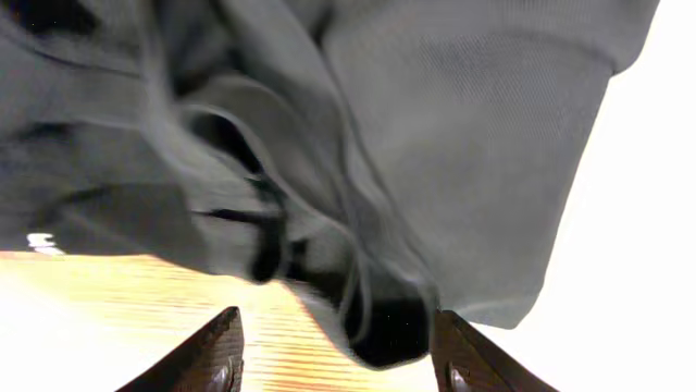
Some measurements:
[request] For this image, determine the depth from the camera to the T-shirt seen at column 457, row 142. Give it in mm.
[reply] About 128 millimetres
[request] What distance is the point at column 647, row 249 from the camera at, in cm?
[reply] About 16.6 centimetres
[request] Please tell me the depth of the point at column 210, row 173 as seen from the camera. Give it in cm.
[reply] About 13.5 centimetres
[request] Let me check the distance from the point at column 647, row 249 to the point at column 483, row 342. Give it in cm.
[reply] About 15.0 centimetres
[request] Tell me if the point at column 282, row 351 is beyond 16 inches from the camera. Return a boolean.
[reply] False
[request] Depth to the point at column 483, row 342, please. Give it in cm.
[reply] About 7.1 centimetres
